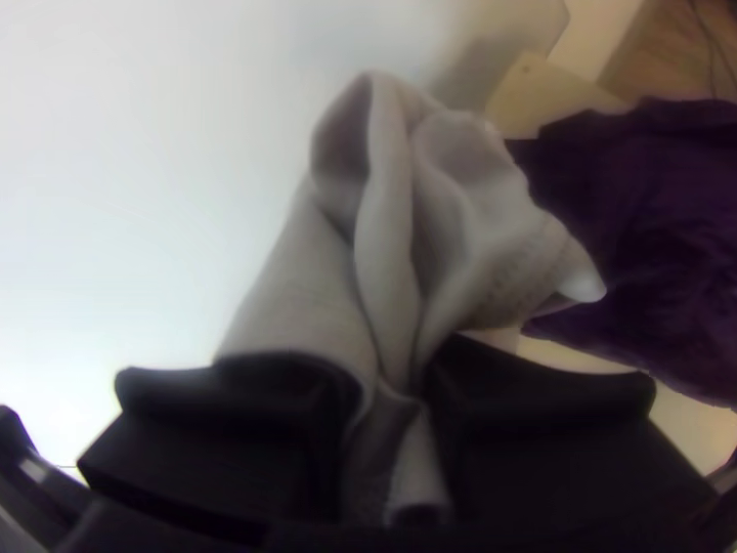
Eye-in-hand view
Comparing the dark garment near (x=674, y=236) and the grey cloth near (x=388, y=236), the smaller distance from the camera belongs to the grey cloth.
The spot at (x=213, y=275) and the dark garment near (x=674, y=236) sit about 619 millimetres from each other.
The estimated distance from the grey cloth near (x=388, y=236) to the spot at (x=161, y=218) is 465 millimetres.
The spot at (x=404, y=48) and the spot at (x=300, y=156) sit about 232 millimetres from each other.
Looking at the spot at (x=161, y=218) and the spot at (x=213, y=275), the camera sits closer to the spot at (x=161, y=218).
Between the spot at (x=397, y=64) and the spot at (x=229, y=80), the greater distance from the camera belongs to the spot at (x=397, y=64).
